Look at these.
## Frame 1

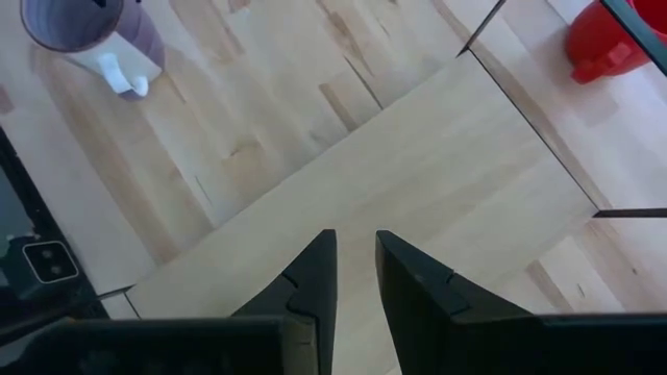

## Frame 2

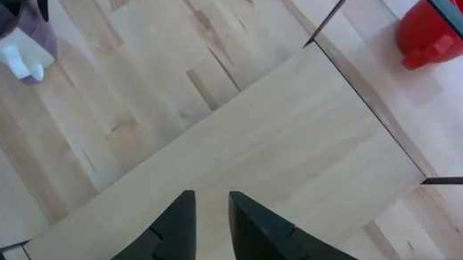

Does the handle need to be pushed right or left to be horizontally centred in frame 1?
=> right
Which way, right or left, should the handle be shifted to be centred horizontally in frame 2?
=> left
